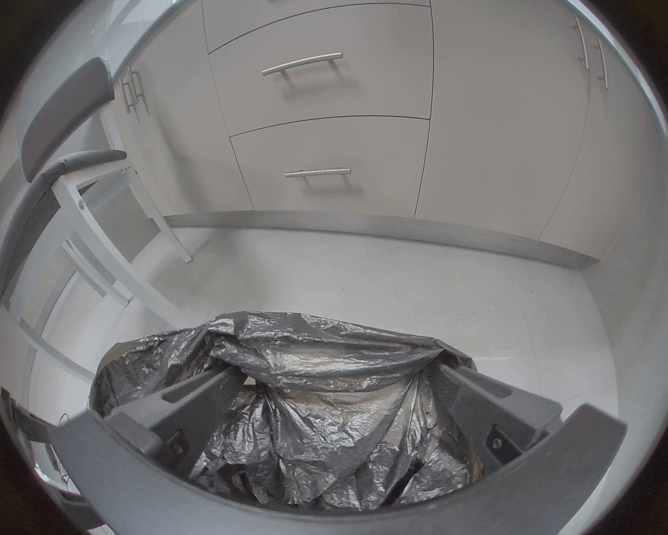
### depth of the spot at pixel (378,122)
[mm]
About 278 mm

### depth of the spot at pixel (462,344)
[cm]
About 30.3 cm

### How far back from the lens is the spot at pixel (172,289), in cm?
About 47.1 cm

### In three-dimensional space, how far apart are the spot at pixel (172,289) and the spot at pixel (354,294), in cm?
About 58.8 cm

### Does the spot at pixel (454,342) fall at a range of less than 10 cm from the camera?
No

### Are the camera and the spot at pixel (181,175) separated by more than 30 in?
No

